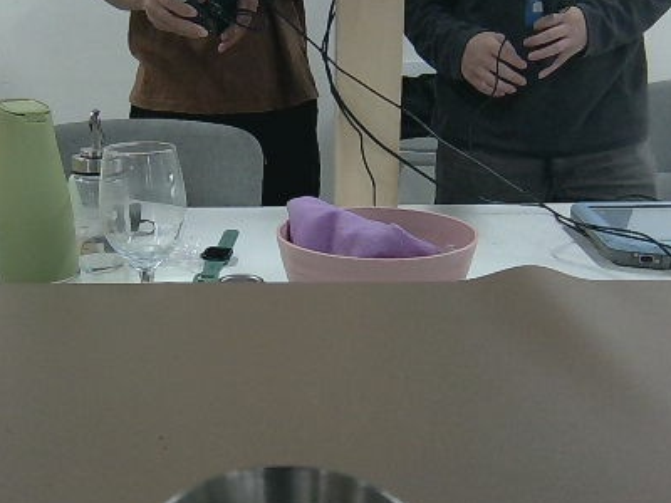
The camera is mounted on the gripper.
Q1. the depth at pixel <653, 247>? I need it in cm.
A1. 98.1 cm

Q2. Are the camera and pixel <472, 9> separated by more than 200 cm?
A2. no

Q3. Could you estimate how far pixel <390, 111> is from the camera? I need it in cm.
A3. 117.4 cm

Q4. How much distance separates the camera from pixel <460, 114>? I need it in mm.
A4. 1470 mm

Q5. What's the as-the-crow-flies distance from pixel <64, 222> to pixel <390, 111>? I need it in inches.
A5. 25.1 in

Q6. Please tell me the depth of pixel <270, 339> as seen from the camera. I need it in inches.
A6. 19.5 in

